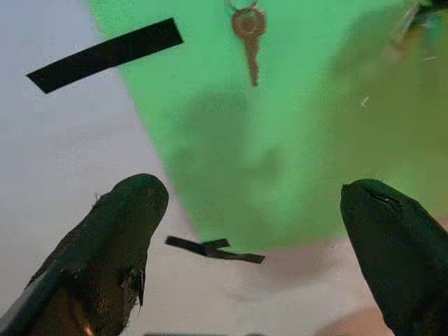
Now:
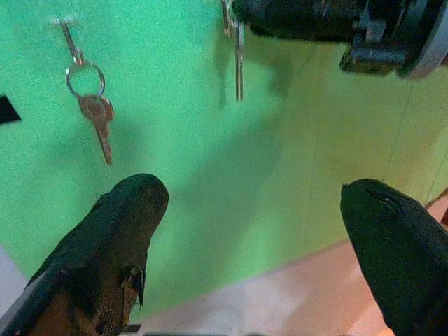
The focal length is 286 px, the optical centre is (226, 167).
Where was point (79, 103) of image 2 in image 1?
[231, 20]
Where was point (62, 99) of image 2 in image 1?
[217, 17]
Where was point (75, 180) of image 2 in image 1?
[225, 102]
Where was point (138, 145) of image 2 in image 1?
[282, 64]
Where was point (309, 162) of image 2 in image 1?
out of view
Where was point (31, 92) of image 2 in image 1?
[193, 12]
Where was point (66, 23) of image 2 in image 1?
out of view
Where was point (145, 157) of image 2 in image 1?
[289, 78]
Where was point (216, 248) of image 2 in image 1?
hidden
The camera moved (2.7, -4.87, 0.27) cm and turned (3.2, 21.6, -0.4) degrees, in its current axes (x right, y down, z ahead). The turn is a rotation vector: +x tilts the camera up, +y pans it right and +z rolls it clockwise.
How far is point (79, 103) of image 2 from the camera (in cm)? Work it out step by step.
Match in image 1: (231, 20)
Lens distortion: small
With the camera's turn undone = (231, 20) rotated by (-3.2, -21.6, 0.4) degrees = (121, 31)
Disparity in y = 31 - 103 = -72 px
Pixels from centre = 31 - 167 = -136 px
Depth = (focal length × move down - pixels from centre × move ahead) / disparity = (286 × (-4.87) - (-136) × 0.27) / (-72) = (-1392.82 - (-36.72)) / (-72) = -1356.1 / (-72) = 18.8 cm
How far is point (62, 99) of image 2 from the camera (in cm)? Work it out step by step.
Match in image 1: (217, 17)
Lens distortion: small
With the camera's turn undone = (217, 17) rotated by (-3.2, -21.6, 0.4) degrees = (105, 25)
Disparity in y = 25 - 99 = -74 px
Pixels from centre = 25 - 167 = -142 px
Depth = (focal length × move down - pixels from centre × move ahead) / disparity = (286 × (-4.87) - (-142) × 0.27) / (-74) = (-1392.82 - (-38.34)) / (-74) = -1354.48 / (-74) = 18.3 cm
